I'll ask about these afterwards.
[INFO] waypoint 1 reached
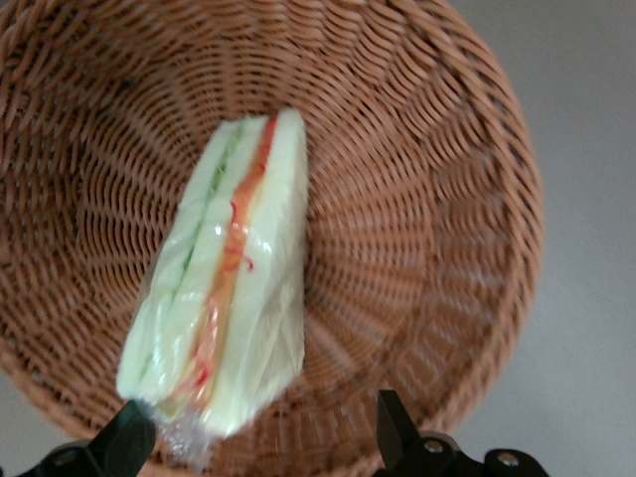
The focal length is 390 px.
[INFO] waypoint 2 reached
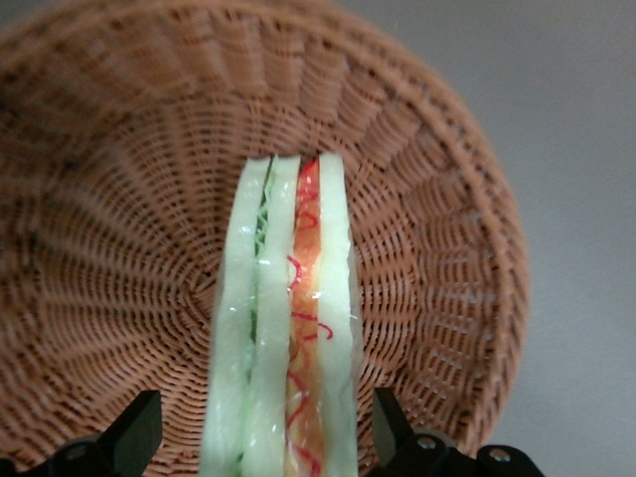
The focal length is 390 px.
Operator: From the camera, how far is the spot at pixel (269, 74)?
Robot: 184mm
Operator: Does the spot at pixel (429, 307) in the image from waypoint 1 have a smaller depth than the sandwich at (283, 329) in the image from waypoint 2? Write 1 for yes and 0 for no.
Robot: 0
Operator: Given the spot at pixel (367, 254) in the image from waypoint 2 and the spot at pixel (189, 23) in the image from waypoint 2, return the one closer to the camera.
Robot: the spot at pixel (189, 23) in the image from waypoint 2
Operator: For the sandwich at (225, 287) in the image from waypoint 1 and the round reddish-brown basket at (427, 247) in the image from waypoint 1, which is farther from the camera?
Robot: the round reddish-brown basket
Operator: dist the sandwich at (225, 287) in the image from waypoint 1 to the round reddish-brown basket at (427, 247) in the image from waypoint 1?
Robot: 125mm
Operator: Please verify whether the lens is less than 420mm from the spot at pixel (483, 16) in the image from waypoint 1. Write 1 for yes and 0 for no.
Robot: 1
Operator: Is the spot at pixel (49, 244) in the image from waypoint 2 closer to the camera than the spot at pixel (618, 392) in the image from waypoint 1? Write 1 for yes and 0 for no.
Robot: 1
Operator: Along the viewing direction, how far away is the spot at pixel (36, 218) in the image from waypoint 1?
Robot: 210mm
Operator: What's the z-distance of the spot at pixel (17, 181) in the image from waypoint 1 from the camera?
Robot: 198mm
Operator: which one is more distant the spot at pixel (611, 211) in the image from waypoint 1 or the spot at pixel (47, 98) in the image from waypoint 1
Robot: the spot at pixel (611, 211) in the image from waypoint 1
